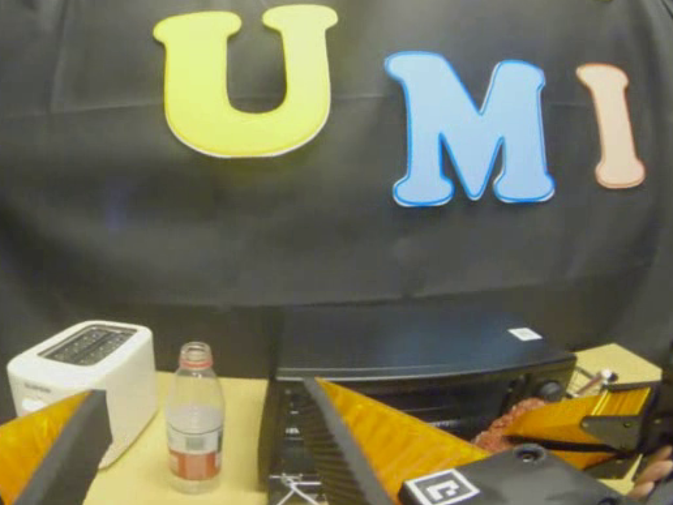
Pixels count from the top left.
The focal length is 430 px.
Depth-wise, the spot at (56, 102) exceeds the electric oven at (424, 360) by 195 mm.
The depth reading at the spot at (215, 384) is 402 mm.
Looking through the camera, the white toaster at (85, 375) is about 383 mm away.
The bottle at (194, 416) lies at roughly 387 mm from the camera.
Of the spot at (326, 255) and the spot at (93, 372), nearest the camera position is the spot at (93, 372).
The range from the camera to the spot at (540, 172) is 791 mm.
